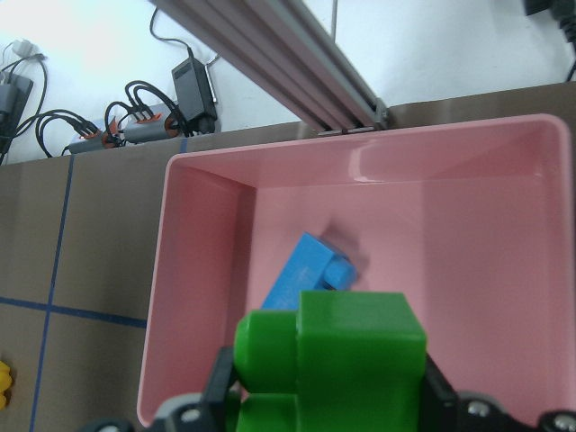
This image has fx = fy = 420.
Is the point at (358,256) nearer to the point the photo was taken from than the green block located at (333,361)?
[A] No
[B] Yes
A
